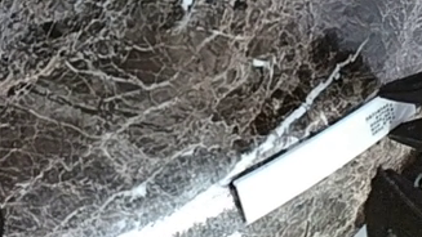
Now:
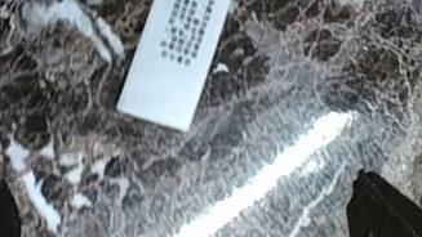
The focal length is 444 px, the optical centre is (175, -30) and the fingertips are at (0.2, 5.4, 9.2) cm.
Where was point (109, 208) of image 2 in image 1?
[225, 4]
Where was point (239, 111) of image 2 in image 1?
out of view
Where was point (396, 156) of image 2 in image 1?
[394, 59]
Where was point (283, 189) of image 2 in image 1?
[327, 42]
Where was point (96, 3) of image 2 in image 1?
out of view
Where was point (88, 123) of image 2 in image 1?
out of view
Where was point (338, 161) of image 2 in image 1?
[361, 39]
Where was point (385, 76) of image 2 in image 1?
out of view
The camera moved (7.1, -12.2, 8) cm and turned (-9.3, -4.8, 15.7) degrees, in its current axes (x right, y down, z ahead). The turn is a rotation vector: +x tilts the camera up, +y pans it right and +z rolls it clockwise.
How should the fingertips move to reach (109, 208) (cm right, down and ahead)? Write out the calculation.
Match in image 1: (225, 4)
Lens distortion: too large to triangulate
Estimated depth ≈ 15.3 cm
Right of the camera ≈ -2.5 cm
Down from the camera ≈ 9.2 cm
From the fingertips = (right, down, depth) - fingertips = (-2.5, 9.2, 15.3) - (0.2, 5.4, 9.2) = (-2.7, 3.8, 6.1) cm
Between the fingers? no
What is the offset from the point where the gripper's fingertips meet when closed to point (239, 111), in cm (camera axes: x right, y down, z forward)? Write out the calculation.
Match in image 1: out of view, so can't triangulate
Estimated depth ≈ 17.1 cm
Right of the camera ≈ 2.6 cm
Down from the camera ≈ 5.7 cm
From the fingertips = (right, down, depth) - fingertips = (2.6, 5.7, 17.1) - (0.2, 5.4, 9.2) = (2.4, 0.3, 7.9) cm
Between the fingers? no
